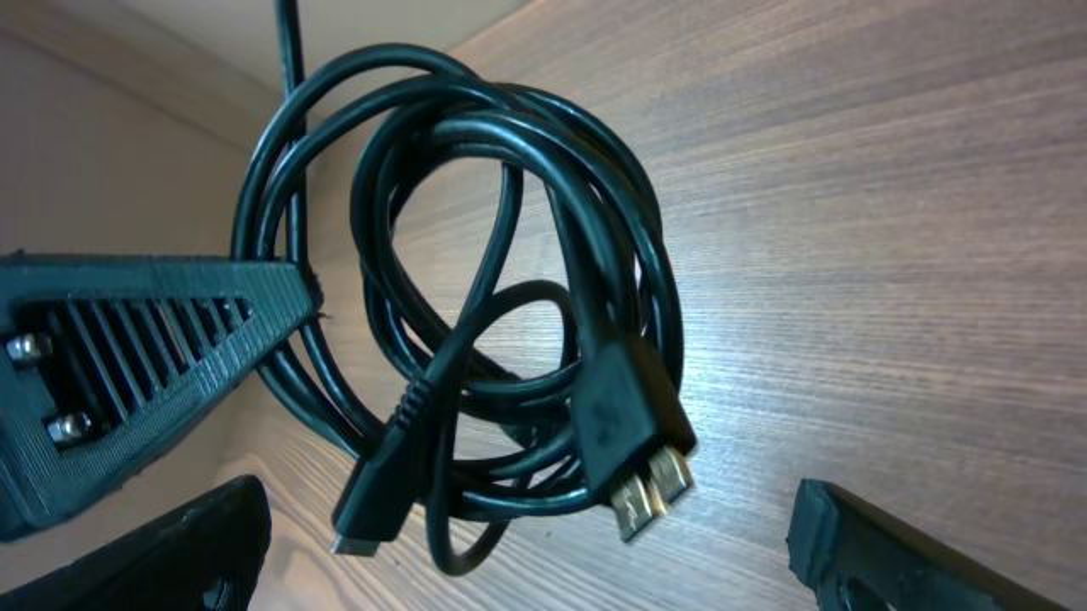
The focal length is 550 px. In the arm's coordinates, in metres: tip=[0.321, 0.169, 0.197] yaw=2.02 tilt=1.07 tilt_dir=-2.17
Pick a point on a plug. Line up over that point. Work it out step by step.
Plug: pixel (632, 425)
Spot straight below the gripper: (869, 538)
Gap right in the image ≈ 0.022 m (as if seen from straight overhead; perspective puts the point's pixel left of the landing spot)
Gap up in the image ≈ 0.011 m
Image right, in the arm's axes = (cos(yaw), sin(yaw)) = (cos(2.02), sin(2.02)) = (-0.434, 0.901)
Image up, in the arm's axes = (-sin(yaw), cos(yaw)) = (-0.901, -0.434)
Move = gap right × image right + gap up × image up = 0.022 × (-0.434, 0.901) + 0.011 × (-0.901, -0.434) = (-0.019, 0.015) m
New position = tip + move = (0.321, 0.169) + (-0.019, 0.015) = (0.302, 0.184) m
Length of the move = √((-0.019)² + 0.015²) = 0.024 m
Lined up already (within 0.02 m)? 0.024 ≥ 0.02, so no
